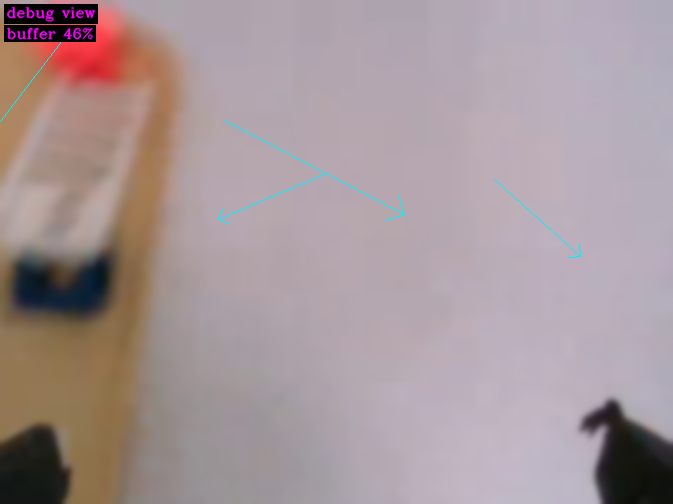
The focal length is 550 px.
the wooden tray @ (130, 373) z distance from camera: 24.1 cm
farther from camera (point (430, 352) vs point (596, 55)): point (596, 55)
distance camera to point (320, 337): 26.0 cm
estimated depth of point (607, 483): 9.3 cm
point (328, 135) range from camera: 28.7 cm
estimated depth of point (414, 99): 30.0 cm
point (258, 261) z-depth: 26.5 cm
